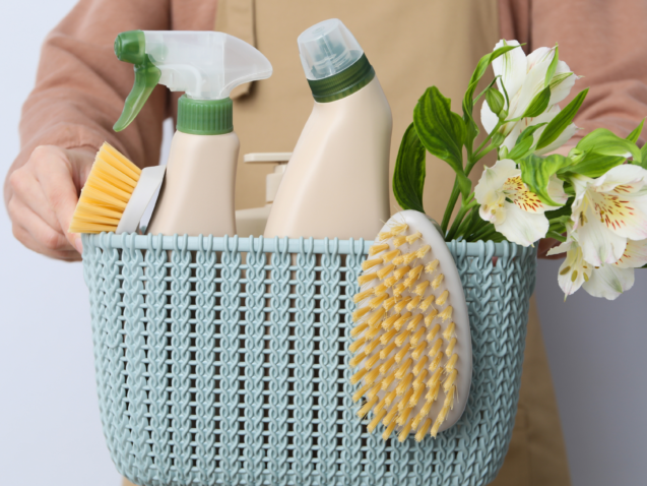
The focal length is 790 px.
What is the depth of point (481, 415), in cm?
50.8
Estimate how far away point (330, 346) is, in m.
0.486
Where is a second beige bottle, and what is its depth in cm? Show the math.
Location: (337, 145)
Edges: (329, 237), (345, 27)
Apparent size = √((345 - 329)² + (237 - 27)²) = 211 px
Physical size ≈ 13.2 cm
Depth = focal length × physical size / apparent size = 790 × 13.2 / 211 = 49.4 cm
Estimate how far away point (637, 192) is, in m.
0.454
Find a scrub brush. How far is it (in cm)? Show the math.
Location: (411, 332)
Edges: (407, 210), (417, 440)
Apparent size = √((417 - 407)² + (440 - 210)²) = 230 px
Physical size ≈ 13.6 cm
Depth = focal length × physical size / apparent size = 790 × 13.6 / 230 = 46.7 cm
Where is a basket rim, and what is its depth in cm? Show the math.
Location: (280, 244)
Edges: (82, 238), (533, 250)
Apparent size = √((533 - 82)² + (250 - 238)²) = 451 px
Physical size ≈ 27.3 cm
Depth = focal length × physical size / apparent size = 790 × 27.3 / 451 = 47.8 cm
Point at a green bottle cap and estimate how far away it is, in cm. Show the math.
Location: (342, 81)
Edges: (313, 96), (372, 68)
Apparent size = √((372 - 313)² + (96 - 68)²) = 65 px
Physical size ≈ 4.0 cm
Depth = focal length × physical size / apparent size = 790 × 4.0 / 65 = 48.6 cm
